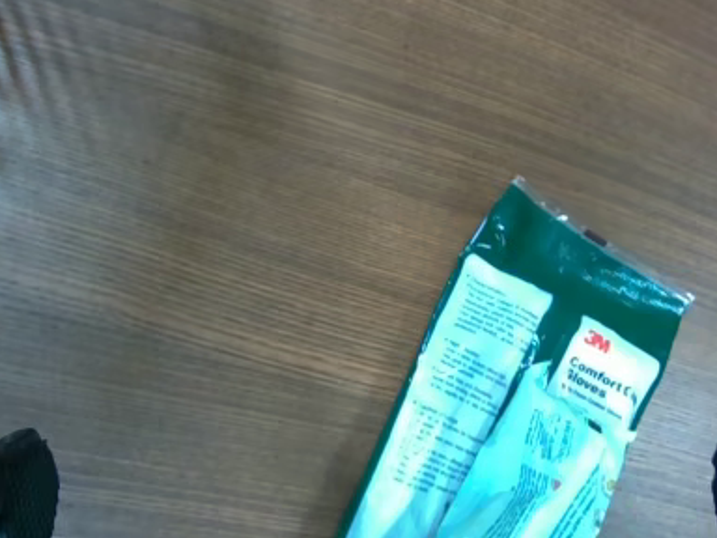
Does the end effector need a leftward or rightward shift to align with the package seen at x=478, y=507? Confirmed: right.
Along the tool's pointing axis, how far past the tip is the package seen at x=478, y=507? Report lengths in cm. About 13.1 cm, forward only.
